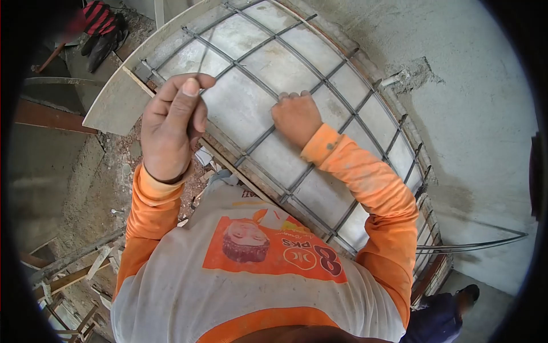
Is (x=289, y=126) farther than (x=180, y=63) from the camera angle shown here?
No

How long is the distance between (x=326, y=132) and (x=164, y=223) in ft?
0.937

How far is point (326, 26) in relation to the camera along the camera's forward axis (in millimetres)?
389

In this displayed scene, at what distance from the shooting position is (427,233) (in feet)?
2.384

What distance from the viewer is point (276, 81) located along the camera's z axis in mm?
366

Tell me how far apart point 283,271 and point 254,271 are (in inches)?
1.25

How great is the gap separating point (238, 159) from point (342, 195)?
26.7cm

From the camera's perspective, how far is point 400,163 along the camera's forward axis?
0.475 metres

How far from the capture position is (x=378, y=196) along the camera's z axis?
0.239 m

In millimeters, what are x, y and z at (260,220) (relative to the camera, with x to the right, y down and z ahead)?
(-26, 73, 284)

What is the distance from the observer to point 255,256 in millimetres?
176

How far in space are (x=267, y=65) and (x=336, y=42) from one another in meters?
0.267

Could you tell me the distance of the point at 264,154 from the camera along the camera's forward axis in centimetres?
37.1

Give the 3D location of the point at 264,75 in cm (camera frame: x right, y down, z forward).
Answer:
(-2.9, -23.3, 35.8)

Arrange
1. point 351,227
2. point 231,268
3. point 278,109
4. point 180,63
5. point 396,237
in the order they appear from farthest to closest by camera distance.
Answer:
1. point 351,227
2. point 180,63
3. point 278,109
4. point 396,237
5. point 231,268

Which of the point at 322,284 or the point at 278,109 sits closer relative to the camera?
the point at 322,284

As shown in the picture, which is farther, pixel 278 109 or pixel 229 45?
pixel 229 45

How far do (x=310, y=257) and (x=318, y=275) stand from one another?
3.0cm

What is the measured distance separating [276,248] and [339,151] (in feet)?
0.530

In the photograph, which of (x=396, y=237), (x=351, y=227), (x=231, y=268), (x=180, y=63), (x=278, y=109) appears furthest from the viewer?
(x=351, y=227)

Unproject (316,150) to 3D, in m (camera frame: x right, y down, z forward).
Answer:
(0.060, -0.038, 0.256)

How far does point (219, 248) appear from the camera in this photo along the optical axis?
0.573 feet

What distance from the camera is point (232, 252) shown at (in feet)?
0.569
